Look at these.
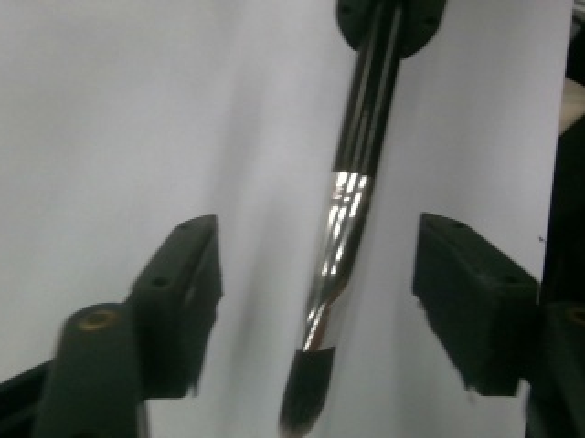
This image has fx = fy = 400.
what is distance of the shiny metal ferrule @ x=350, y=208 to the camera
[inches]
4.1 inches
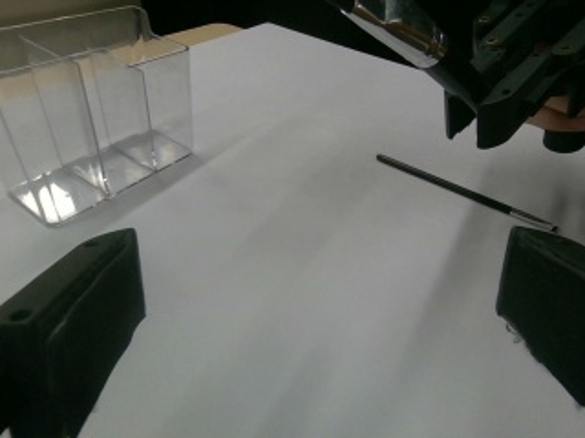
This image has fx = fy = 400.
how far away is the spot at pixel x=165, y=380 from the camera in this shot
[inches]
7.2 inches
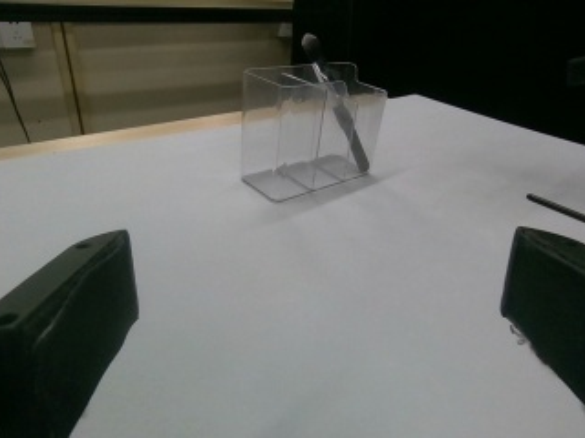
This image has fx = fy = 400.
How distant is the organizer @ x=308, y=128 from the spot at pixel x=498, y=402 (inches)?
8.9 inches
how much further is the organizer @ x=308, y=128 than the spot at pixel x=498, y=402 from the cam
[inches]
5.0 inches
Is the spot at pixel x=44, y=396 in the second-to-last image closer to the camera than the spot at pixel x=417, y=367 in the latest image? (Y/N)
Y
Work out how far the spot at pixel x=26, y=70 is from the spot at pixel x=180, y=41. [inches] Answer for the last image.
20.9 inches
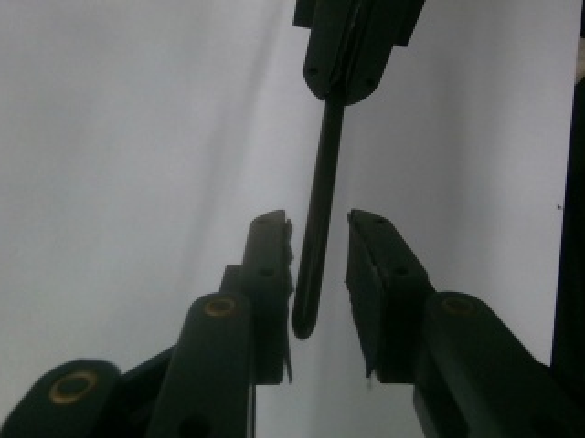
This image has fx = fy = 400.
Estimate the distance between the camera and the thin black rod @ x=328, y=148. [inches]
4.4 inches
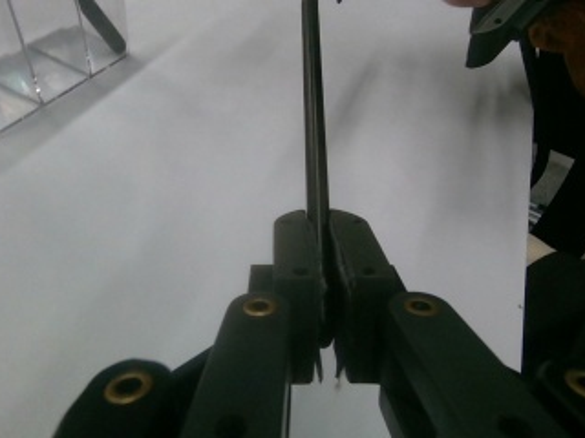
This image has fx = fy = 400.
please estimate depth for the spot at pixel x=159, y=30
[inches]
12.6 inches
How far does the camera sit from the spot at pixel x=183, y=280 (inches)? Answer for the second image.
9.0 inches
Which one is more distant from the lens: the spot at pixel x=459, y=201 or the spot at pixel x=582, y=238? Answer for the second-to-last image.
the spot at pixel x=582, y=238
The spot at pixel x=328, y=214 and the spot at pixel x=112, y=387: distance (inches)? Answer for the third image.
8.3 inches
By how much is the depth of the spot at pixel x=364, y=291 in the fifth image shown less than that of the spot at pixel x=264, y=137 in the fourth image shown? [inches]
3.7 inches
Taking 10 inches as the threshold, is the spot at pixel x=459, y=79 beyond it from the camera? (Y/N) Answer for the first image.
N
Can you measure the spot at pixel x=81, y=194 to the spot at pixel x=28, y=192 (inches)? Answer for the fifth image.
1.0 inches
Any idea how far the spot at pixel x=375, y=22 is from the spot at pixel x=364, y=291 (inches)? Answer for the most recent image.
16.0 inches
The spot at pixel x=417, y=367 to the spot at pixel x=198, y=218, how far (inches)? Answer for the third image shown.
7.6 inches
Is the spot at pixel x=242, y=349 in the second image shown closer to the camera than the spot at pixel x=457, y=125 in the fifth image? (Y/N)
Y
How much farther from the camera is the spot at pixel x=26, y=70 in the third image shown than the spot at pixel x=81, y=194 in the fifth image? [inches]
39.3 inches
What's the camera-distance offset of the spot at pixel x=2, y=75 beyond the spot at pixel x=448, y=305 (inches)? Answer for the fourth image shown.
3.6 inches
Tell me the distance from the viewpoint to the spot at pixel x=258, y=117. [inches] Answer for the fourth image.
6.8 inches
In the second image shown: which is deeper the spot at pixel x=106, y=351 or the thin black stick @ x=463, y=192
the thin black stick @ x=463, y=192
